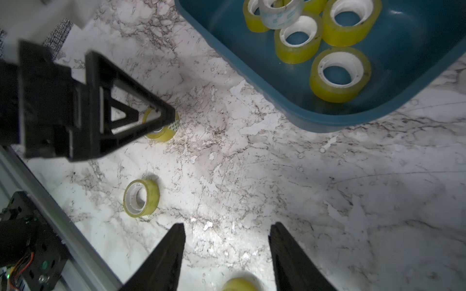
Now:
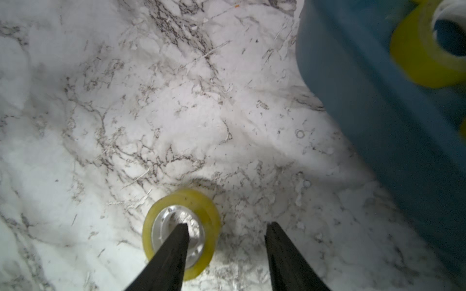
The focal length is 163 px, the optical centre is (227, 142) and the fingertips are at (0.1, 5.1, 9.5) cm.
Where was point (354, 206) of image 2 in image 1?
[236, 93]
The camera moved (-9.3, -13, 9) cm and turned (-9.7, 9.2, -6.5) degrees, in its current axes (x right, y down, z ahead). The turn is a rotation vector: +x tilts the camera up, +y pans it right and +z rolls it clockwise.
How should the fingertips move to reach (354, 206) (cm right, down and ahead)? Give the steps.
Same point in image 1: (236, 93)
Lens distortion: small
With the camera's turn undone = (236, 93) rotated by (9.7, -9.2, 6.5) degrees = (217, 61)
Shift in y = 61 - 206 = -145 px
Pixels from centre = 61 - 142 = -81 px
Depth = (focal length × move down - pixels from centre × move ahead) / shift = (163 × (-13) - (-81) × 9) / (-145) = (-2119 - (-729)) / (-145) = -1390 / (-145) = 9.6 cm
Right of the camera ≈ 7.5 cm
Down from the camera ≈ 3.5 cm
Offset = (right, down, depth) - fingertips = (7.5, 3.5, 9.6) - (0.1, 5.1, 9.5) = (7.4, -1.6, 0.1) cm
Between the fingers? no
